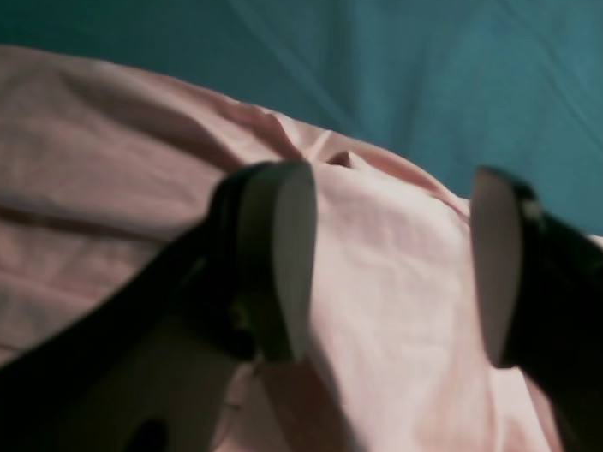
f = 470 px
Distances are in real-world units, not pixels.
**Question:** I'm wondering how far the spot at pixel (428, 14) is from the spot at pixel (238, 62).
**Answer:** The distance is about 129 mm.

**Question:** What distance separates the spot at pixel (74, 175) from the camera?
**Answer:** Looks like 283 mm.

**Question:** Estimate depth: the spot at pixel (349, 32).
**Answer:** 305 mm or so.

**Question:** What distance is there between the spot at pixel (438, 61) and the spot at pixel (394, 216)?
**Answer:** Looks like 140 mm.

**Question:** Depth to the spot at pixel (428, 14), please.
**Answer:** Somewhere near 302 mm.

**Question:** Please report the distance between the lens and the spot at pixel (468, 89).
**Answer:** Its depth is about 279 mm.

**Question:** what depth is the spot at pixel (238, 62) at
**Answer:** Looks like 313 mm.

